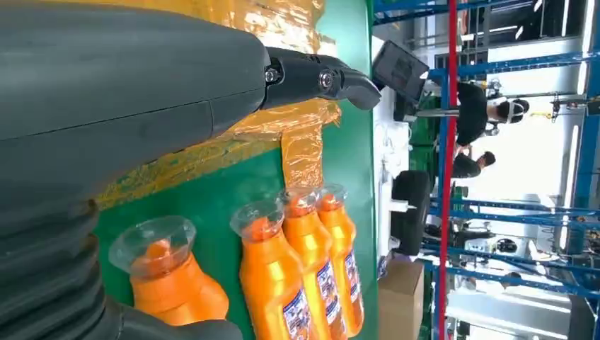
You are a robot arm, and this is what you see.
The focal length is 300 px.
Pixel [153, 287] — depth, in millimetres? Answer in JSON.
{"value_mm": 243}
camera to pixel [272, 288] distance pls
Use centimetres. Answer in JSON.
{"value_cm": 36.5}
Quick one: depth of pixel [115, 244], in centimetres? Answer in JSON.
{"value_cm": 24.3}
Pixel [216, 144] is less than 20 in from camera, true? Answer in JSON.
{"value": true}
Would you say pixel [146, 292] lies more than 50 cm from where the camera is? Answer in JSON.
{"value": false}
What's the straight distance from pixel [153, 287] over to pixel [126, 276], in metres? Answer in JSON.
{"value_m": 0.045}
